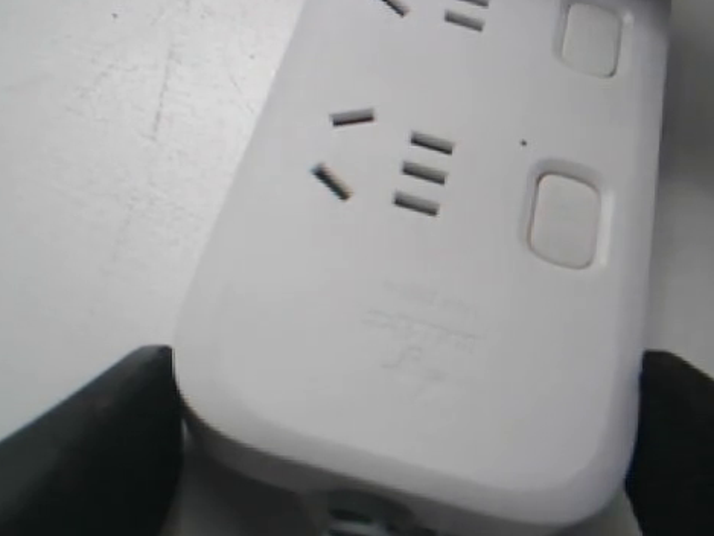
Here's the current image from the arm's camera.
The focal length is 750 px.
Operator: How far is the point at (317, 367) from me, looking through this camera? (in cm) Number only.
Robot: 10.6
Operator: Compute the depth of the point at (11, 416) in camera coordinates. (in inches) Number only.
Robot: 5.0
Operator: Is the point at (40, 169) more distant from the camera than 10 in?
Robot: No.
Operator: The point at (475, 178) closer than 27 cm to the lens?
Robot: Yes.
